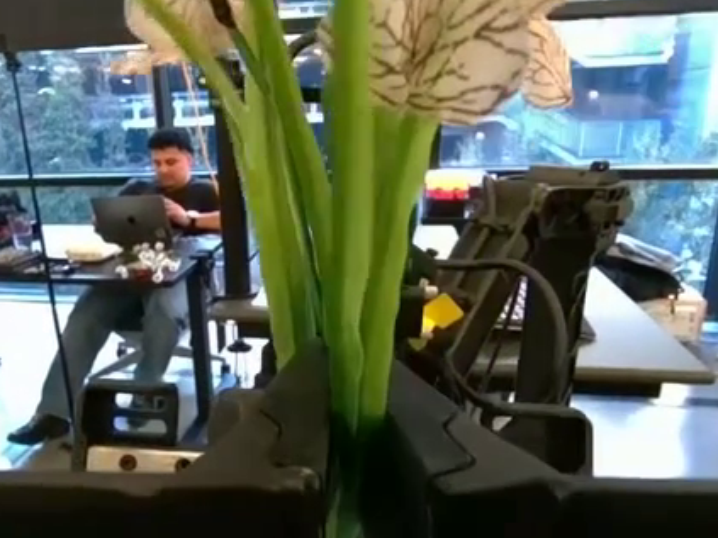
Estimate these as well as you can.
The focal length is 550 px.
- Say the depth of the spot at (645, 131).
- approximately 3.12 metres
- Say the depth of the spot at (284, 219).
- approximately 0.10 metres
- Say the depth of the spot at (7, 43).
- approximately 2.85 metres
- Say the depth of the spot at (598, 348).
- approximately 0.93 metres
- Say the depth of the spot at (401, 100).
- approximately 0.08 metres
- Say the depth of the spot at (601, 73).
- approximately 3.04 metres
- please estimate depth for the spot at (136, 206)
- approximately 2.08 metres
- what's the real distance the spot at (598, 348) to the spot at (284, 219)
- approximately 0.93 metres
